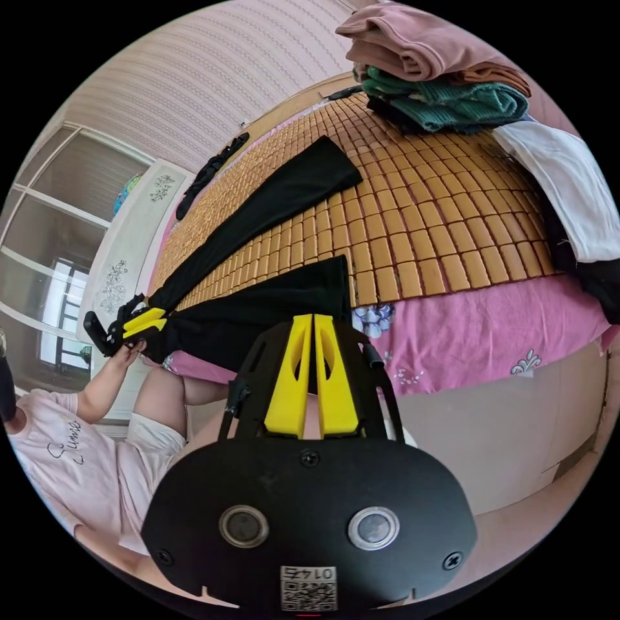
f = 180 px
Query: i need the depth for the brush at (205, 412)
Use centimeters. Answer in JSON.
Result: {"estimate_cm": null}
Query: Report the point-to-point distance between point (404, 459) and point (172, 394). Use centimeters. Answer in JSON.
Result: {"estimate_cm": 75.7}
